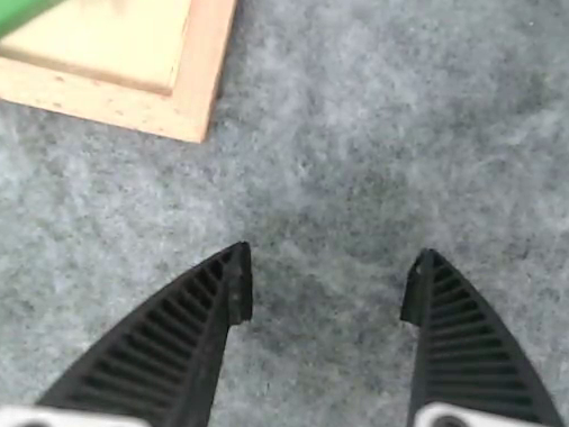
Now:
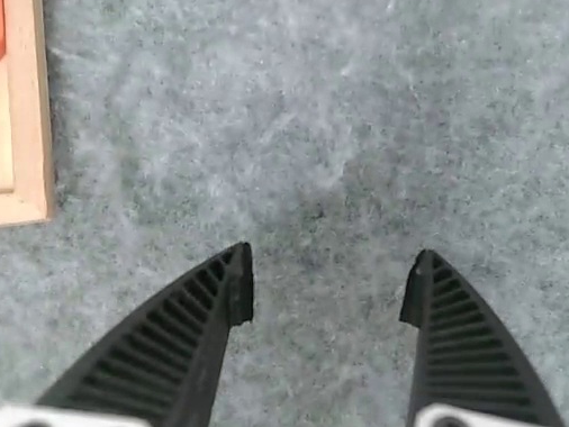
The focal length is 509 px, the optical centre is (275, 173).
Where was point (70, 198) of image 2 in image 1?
[228, 122]
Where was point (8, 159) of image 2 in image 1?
[170, 47]
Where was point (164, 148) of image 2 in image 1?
[364, 98]
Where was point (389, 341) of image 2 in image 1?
hidden
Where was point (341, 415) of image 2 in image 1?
out of view
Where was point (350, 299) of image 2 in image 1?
hidden
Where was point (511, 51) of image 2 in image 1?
out of view
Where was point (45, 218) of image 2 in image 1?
[195, 140]
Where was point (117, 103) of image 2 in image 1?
[323, 17]
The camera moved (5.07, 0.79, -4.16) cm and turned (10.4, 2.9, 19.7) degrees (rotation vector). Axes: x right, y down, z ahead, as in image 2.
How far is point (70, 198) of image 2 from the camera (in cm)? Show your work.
Same point in image 1: (228, 122)
Lens distortion: small
With the camera's turn undone = (228, 122) rotated by (-10.4, -2.9, -19.7) degrees = (203, 236)
Shift in x = 203 - 70 = 133 px
Pixels from centre = 203 - 275 = -72 px
Depth = (focal length * move right - pixels from centre * move ahead) / shift = (509 * 5.07 - (-72) * (-4.16)) / 133 = (2580.63 - 299.52) / 133 = 2281.11 / 133 = 17.2 cm
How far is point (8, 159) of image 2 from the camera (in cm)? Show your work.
Same point in image 1: (170, 47)
Lens distortion: small
With the camera's turn undone = (170, 47) rotated by (-10.4, -2.9, -19.7) degrees = (125, 185)
Shift in x = 125 - 8 = 117 px
Pixels from centre = 125 - 275 = -150 px
Depth = (focal length * move right - pixels from centre * move ahead) / shift = (509 * 5.07 - (-150) * (-4.16)) / 117 = (2580.63 - 624) / 117 = 1956.63 / 117 = 16.7 cm
